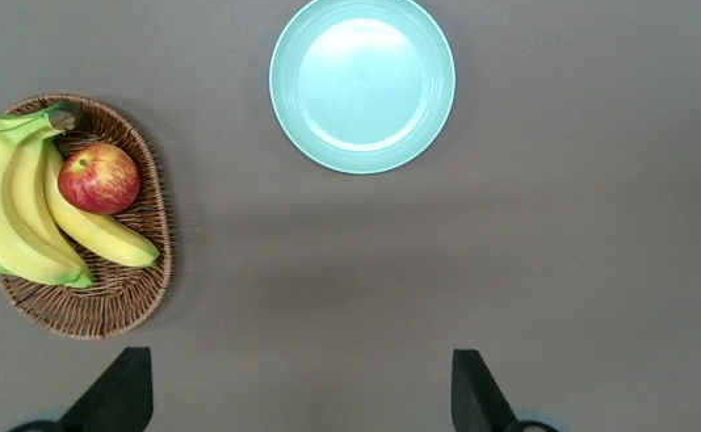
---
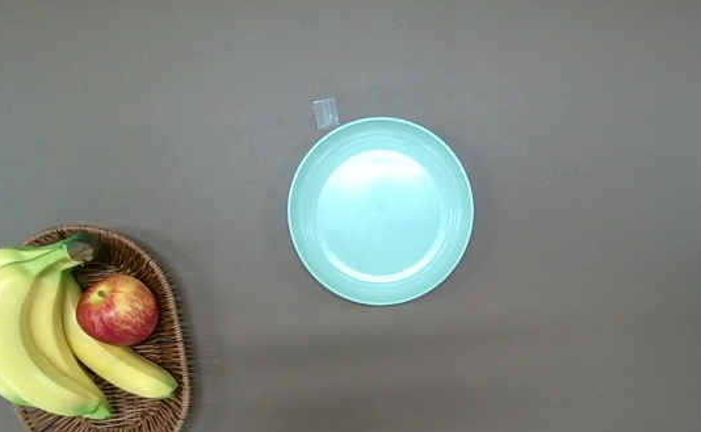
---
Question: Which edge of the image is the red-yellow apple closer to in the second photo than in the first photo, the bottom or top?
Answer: bottom

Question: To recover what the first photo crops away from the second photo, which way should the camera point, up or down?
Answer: up

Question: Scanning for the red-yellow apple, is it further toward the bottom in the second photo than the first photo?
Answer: yes

